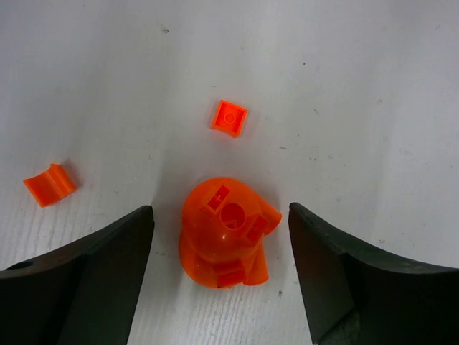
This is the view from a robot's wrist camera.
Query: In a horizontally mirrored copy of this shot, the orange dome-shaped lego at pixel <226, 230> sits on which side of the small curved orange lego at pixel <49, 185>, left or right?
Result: Left.
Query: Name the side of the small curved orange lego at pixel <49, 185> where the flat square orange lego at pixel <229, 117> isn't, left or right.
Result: Left.
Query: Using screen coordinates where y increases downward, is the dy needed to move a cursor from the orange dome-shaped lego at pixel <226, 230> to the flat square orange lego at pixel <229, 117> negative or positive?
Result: Negative.
